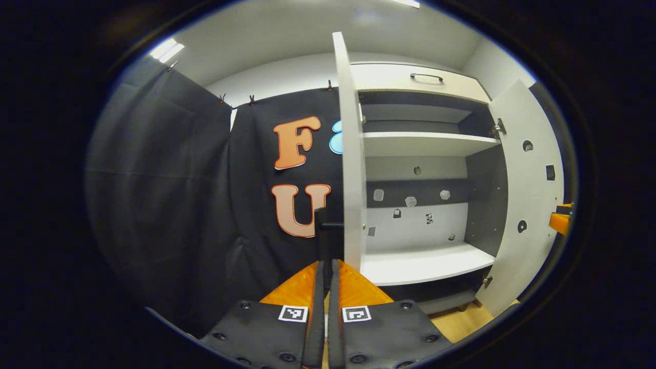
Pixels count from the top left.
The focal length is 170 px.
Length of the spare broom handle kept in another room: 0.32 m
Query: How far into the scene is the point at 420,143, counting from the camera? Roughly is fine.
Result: 0.38 m
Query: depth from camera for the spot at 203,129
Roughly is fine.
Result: 0.65 m
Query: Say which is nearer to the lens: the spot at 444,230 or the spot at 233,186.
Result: the spot at 444,230
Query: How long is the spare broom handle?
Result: 0.32 m
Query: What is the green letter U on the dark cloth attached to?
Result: The U is pinkish, not green; it's on the black cloth.
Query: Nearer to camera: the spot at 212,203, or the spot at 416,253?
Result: the spot at 416,253
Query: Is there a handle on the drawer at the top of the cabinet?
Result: Yes, the top drawer has a handle.
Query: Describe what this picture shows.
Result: A fisheye view from a gripper shows an open white cabinet with shelves beside a black cloth decorated with large letters.
